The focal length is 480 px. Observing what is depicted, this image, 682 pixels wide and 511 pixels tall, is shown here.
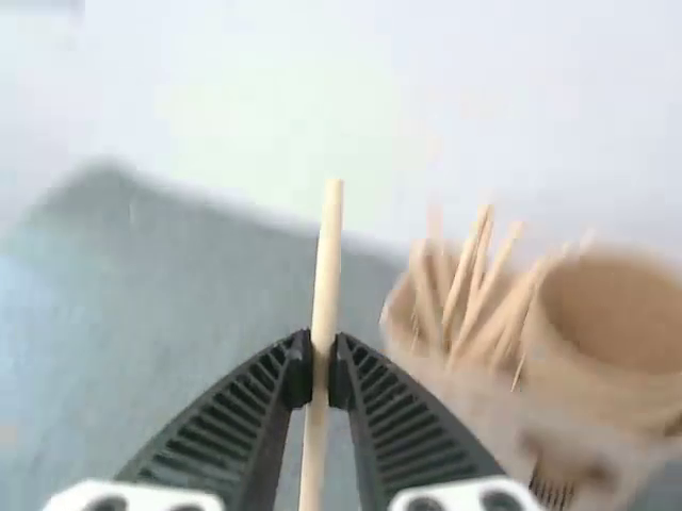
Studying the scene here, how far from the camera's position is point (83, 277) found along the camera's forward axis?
52.0 centimetres

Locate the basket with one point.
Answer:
(470, 394)

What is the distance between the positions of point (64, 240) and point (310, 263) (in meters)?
0.30

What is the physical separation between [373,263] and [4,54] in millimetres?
560

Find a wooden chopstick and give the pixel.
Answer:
(327, 245)

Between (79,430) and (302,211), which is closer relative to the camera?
(79,430)

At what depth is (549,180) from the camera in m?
0.43

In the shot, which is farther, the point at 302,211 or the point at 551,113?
the point at 302,211

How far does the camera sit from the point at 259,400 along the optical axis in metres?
0.10

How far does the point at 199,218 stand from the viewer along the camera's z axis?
22.11 inches

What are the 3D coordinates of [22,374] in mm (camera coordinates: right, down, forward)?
(-305, 109, 447)

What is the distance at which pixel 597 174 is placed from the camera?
407 millimetres

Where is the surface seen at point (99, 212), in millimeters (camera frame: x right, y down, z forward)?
(-307, -55, 590)

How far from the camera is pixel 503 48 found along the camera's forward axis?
36.5cm

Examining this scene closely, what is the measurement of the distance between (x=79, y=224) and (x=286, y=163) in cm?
26.3

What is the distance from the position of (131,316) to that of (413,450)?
45.4cm

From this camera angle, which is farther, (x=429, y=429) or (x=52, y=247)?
(x=52, y=247)

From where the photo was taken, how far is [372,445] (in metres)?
0.09

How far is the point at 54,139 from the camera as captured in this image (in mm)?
714
